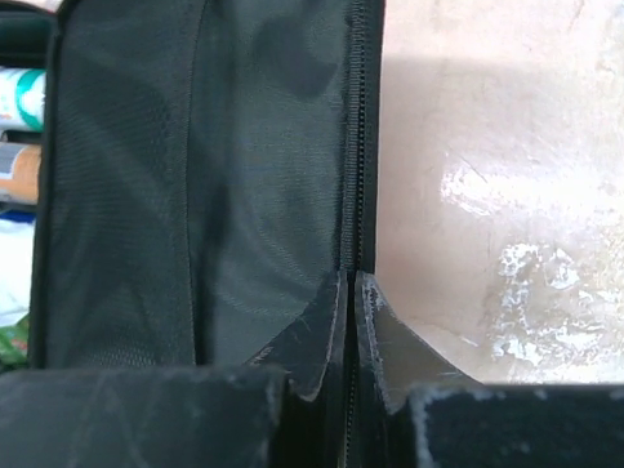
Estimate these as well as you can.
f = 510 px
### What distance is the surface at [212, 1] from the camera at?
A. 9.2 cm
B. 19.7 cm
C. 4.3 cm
B

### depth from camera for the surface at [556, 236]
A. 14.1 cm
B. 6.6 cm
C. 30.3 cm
C

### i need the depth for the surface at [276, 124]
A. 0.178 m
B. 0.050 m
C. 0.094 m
A

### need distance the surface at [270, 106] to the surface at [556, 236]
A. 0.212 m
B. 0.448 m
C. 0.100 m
A

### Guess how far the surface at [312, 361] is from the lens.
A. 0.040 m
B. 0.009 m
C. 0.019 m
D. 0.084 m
D

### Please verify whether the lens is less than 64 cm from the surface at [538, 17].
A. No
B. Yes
B

